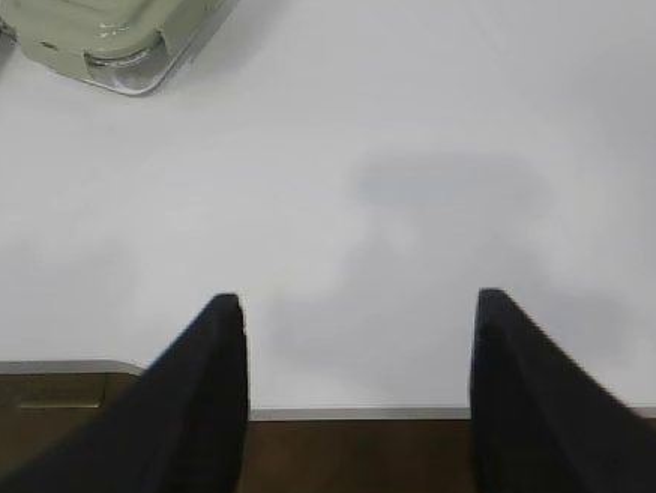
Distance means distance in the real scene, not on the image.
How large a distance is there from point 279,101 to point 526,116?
146 millimetres

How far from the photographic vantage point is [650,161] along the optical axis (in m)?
0.394

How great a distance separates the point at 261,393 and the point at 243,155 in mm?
140

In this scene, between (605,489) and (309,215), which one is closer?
(605,489)

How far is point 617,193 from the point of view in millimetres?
386

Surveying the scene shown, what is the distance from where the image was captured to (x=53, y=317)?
1.246 ft

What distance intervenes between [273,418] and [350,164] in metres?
0.143

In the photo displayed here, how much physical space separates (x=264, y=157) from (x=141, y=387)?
13.21 inches

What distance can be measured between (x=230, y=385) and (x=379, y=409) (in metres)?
0.244

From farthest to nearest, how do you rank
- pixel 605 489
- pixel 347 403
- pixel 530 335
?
pixel 347 403
pixel 530 335
pixel 605 489

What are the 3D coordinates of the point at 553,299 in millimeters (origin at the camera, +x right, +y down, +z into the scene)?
(110, 26, 359)

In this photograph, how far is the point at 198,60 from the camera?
18.18 inches

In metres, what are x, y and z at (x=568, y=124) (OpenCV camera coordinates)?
(0.137, -0.070, 0.412)

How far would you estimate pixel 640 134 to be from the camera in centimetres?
40.3

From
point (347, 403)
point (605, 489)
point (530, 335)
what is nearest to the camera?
point (605, 489)

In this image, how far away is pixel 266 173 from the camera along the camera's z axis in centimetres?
41.3

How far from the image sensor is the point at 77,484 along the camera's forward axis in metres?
0.071

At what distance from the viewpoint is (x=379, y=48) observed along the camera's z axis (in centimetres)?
45.4

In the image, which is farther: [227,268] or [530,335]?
[227,268]

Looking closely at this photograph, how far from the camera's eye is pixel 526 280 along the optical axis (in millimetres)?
366

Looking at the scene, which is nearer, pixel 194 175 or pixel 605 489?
pixel 605 489

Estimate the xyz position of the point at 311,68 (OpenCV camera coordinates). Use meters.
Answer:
(-0.010, -0.110, 0.450)

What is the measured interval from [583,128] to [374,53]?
0.135m
